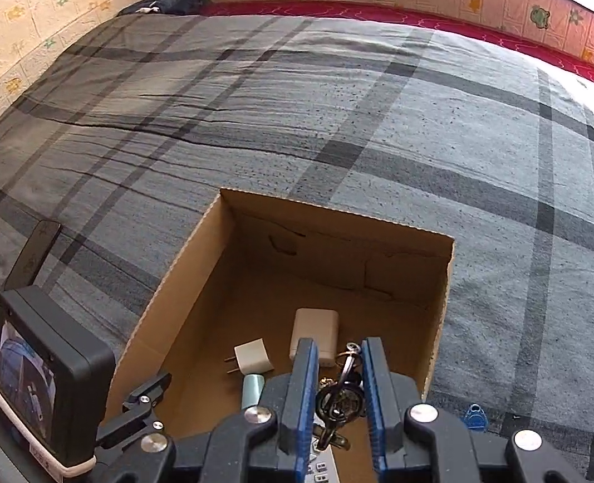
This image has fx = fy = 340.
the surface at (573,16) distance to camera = 66.2 centimeters
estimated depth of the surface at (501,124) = 50.0 centimeters
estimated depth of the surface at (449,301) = 33.4 centimeters
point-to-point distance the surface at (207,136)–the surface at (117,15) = 114.1 centimeters
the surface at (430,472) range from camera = 5.8 centimeters
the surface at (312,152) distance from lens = 49.9 centimeters
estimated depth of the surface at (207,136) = 57.6 centimeters
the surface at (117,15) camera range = 109.4 centimeters
